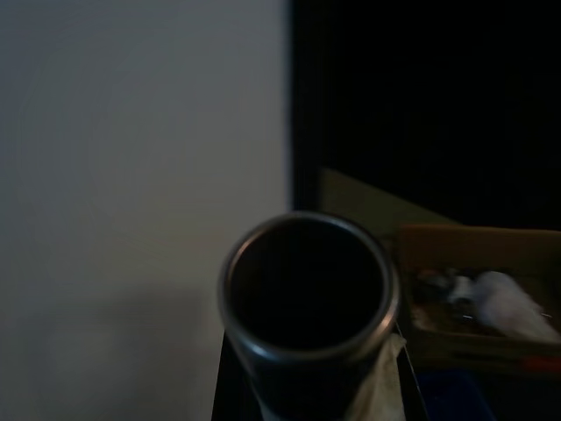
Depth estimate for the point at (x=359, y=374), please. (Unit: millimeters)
Around 70mm.
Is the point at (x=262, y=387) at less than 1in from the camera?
No.
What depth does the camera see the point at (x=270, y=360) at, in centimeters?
Roughly 6.2cm.
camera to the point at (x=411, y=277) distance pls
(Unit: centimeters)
Around 85.4cm.
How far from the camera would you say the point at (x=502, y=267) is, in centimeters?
I'd say 88.1cm.
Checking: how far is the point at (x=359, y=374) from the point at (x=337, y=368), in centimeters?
It's about 1.0cm.
